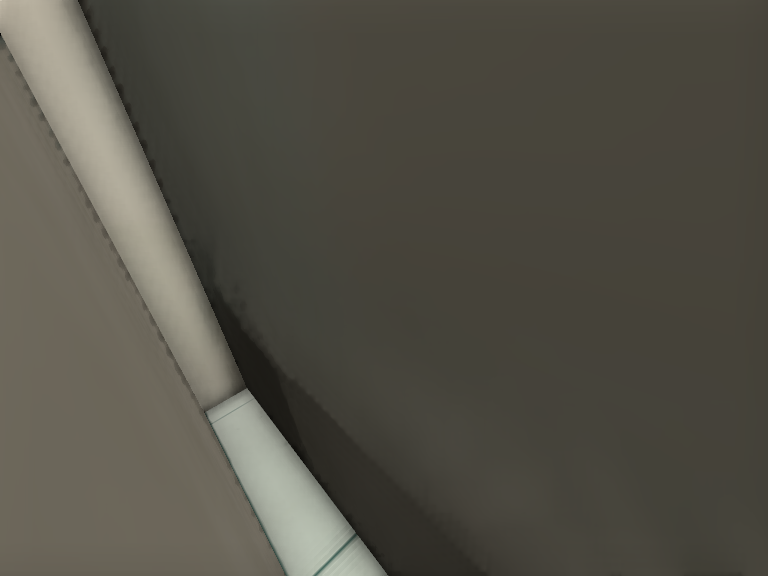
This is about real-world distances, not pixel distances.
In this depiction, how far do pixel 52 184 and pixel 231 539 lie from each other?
135 millimetres

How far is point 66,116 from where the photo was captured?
49.5cm

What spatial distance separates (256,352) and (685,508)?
50.7 cm

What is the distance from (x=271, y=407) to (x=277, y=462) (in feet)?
0.321

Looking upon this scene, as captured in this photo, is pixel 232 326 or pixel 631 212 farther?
pixel 232 326

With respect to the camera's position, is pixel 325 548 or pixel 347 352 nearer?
pixel 347 352

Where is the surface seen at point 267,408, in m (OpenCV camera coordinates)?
(-0.236, 0.244, 0.672)

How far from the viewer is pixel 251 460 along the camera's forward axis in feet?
2.033

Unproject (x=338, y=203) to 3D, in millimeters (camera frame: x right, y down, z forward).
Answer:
(-23, -43, 168)

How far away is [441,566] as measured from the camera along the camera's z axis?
266 mm

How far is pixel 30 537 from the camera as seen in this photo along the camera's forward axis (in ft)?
0.060

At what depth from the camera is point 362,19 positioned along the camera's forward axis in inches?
4.38

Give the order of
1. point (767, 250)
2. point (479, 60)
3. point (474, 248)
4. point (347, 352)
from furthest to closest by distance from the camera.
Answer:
point (347, 352) → point (474, 248) → point (479, 60) → point (767, 250)

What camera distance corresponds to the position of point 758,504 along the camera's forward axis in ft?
0.262

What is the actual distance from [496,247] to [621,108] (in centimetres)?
4.7

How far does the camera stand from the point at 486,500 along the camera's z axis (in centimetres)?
17.4

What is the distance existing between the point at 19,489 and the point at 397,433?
8.94 inches

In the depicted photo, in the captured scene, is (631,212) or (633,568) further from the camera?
(633,568)

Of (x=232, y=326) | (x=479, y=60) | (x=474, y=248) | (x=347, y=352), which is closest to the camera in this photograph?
(x=479, y=60)

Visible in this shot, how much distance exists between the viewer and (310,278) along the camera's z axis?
0.768ft

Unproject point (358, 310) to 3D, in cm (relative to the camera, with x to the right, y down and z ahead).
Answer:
(-1.5, 1.3, 19.8)

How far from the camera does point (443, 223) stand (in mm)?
120
